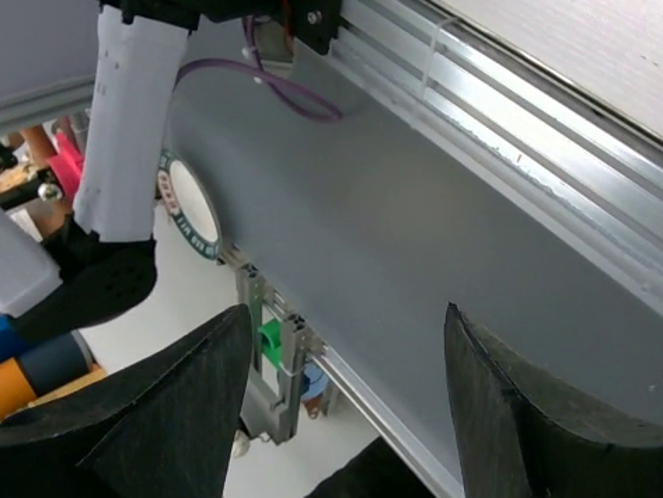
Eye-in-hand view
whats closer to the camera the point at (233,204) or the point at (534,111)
point at (534,111)
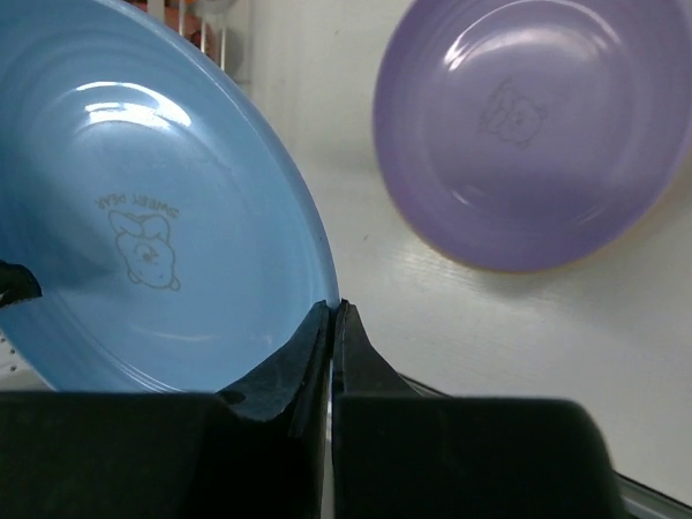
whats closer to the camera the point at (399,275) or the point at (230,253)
point at (230,253)
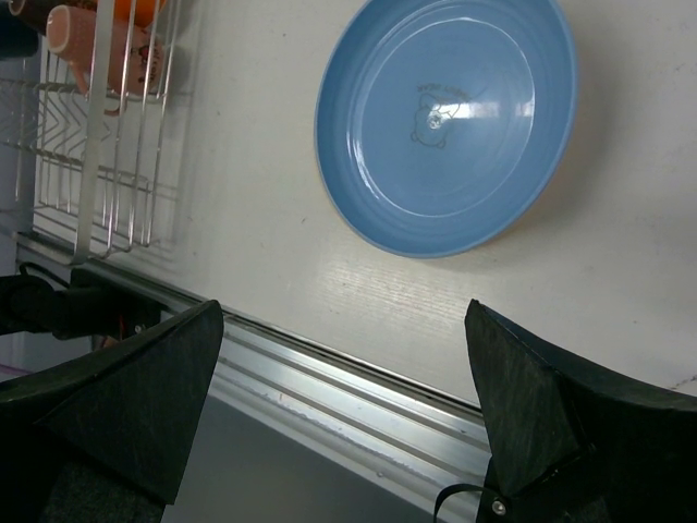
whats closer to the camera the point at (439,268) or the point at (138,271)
point at (439,268)
